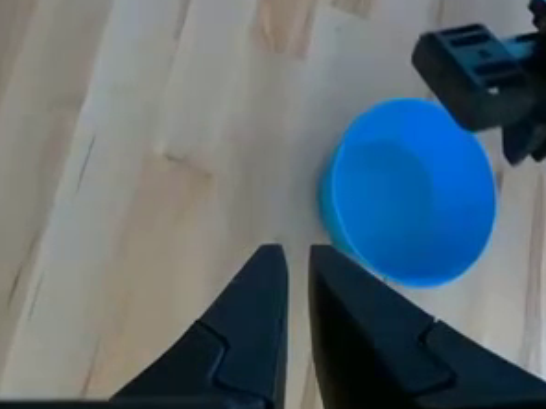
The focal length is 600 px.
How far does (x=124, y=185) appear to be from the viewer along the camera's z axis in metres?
0.360

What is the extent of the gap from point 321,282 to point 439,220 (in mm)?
339

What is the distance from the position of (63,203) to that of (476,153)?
266 mm

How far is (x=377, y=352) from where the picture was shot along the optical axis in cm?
7.0

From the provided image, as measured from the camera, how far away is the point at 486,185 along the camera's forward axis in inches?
15.88

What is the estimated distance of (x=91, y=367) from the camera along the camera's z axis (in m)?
0.342

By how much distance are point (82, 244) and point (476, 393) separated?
316 mm

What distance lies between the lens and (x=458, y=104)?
27.1 centimetres

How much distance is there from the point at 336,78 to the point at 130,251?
0.186 meters

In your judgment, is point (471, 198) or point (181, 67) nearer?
point (181, 67)

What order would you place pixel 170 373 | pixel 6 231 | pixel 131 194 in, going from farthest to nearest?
pixel 131 194, pixel 6 231, pixel 170 373

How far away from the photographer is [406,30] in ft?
1.467

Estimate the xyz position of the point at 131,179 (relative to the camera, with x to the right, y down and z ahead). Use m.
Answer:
(-0.086, -0.015, 0.362)

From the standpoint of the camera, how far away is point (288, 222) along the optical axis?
0.396m

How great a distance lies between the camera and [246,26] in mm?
401

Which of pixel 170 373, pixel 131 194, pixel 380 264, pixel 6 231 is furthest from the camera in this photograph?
pixel 380 264

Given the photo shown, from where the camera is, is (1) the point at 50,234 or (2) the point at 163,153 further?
(2) the point at 163,153

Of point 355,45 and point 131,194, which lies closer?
point 131,194

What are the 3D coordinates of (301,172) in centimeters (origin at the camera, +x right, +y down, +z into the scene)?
(1.9, -2.2, 40.3)

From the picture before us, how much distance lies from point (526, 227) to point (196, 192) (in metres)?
0.258

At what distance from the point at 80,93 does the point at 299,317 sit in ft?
0.643

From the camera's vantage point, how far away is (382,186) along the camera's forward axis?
41.9 cm

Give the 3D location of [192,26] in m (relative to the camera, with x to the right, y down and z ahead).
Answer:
(-0.053, -0.117, 0.387)
